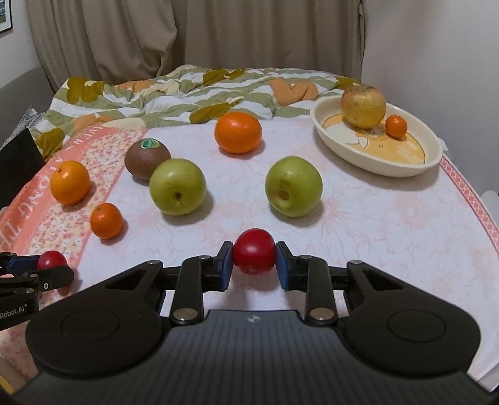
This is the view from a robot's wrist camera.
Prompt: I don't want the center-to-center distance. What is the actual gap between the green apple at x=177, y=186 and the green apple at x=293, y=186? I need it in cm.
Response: 5 cm.

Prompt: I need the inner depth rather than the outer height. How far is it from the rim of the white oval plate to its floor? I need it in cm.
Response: 3 cm.

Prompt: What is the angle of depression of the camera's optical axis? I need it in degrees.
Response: 47 degrees.

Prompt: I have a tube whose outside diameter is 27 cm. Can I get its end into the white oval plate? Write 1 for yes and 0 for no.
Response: 0

